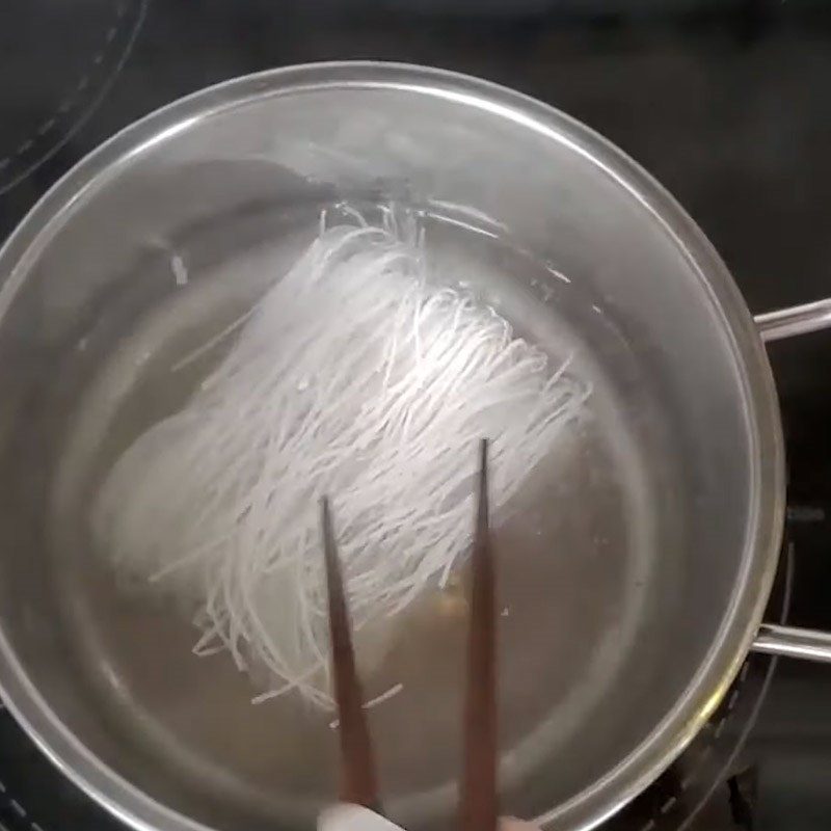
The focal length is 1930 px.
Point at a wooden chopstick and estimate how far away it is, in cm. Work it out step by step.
Position in the image: (346, 684)
Edge pixels: (324, 497), (365, 805)
Span in the image = √((365 − 324)² + (805 − 497)²) = 311 px
Actual span ≈ 8.7 cm
Depth = focal length × actual span / span in the image = 1930 × 8.7 / 311 = 54.0 cm
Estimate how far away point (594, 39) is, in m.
0.60
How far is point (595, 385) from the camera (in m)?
0.61
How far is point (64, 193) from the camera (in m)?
0.55
